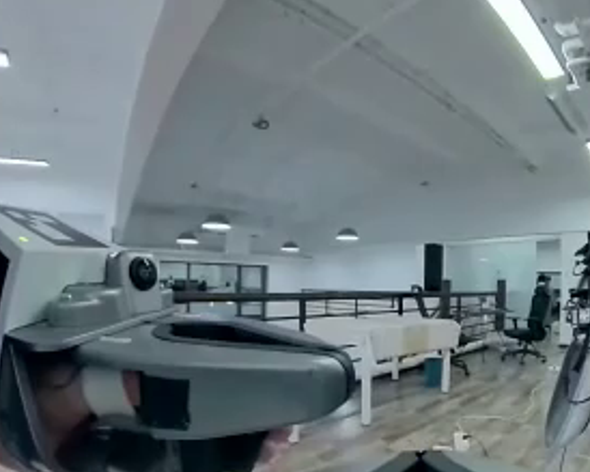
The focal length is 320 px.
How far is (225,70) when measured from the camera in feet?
11.26

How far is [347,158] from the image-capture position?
4963 mm

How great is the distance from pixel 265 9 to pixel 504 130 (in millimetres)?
3299

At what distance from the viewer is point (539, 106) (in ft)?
10.27

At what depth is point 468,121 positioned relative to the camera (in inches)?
143.82

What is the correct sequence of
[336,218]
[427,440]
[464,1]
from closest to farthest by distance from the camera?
[427,440] → [464,1] → [336,218]

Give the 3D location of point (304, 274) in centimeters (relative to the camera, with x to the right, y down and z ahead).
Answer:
(15.2, 65.9, 569.0)

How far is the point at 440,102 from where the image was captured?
3.43 metres

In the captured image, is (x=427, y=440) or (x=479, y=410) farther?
(x=479, y=410)

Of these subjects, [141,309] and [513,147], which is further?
[513,147]

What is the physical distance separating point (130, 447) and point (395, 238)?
5372mm

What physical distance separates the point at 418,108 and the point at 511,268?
9.622 feet

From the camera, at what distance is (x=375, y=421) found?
2.28 meters

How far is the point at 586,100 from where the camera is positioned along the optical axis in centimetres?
235.2

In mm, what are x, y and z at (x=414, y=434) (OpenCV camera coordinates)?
(780, 1431, 1953)

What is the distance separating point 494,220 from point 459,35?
313.9 centimetres

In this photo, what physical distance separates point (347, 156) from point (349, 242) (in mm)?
1455

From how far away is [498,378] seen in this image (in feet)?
9.97

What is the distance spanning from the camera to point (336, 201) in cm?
587.8

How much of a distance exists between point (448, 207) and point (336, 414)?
153.83 inches

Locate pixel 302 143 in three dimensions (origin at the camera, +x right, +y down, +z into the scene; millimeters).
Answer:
(74, -1295, 4689)

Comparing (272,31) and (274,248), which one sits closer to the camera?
(272,31)

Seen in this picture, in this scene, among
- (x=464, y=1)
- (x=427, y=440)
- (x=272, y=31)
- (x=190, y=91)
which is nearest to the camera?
(x=427, y=440)
